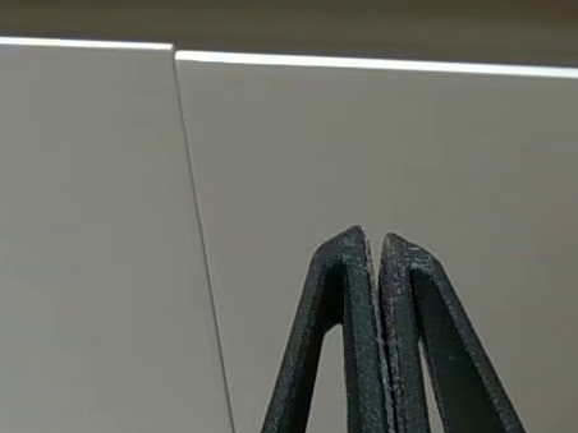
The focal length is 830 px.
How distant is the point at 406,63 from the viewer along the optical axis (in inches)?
11.18

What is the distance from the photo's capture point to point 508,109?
0.28 metres

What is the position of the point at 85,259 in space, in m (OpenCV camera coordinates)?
(-0.089, 0.020, 0.367)

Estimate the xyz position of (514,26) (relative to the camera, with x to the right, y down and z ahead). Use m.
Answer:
(0.074, -0.062, 0.277)

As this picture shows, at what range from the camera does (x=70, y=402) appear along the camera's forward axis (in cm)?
44.5

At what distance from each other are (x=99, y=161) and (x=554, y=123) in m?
0.17

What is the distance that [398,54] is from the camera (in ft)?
0.94

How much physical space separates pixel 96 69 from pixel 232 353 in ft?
0.50

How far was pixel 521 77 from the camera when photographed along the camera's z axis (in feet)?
0.91

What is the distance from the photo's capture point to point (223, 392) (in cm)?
41.6

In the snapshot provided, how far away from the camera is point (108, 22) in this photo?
11.66 inches

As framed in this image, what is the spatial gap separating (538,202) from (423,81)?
66 mm

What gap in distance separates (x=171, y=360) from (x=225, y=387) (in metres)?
0.03

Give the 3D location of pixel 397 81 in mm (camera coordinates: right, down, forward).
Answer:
(37, -45, 285)

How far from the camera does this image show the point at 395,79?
0.28 m

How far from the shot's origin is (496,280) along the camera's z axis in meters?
0.33
